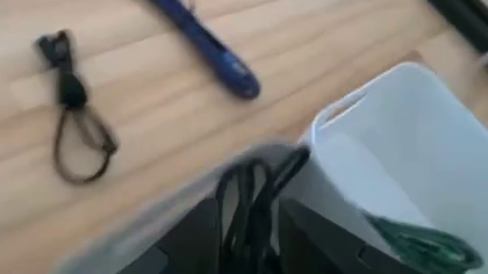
Input: Using the camera on the wrist, should the hand be nudged up or down to point right at the black strap at (55, 44)?
Output: Up
Input: The black strap at (55, 44) is on the left or the right of the end effector?
Output: Left
Input: How deep is the black strap at (55, 44) relative to the fingertips, in the gripper's pointing direction?
Output: Roughly 15.6cm
